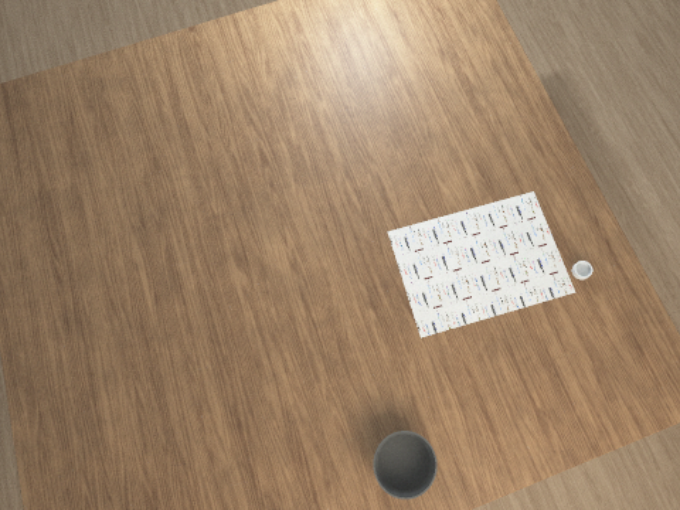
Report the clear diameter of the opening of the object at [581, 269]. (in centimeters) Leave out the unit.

3

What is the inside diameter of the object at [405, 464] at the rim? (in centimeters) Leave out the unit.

10

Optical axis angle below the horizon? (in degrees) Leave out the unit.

72

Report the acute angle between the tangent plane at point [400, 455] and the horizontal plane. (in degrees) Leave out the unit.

0

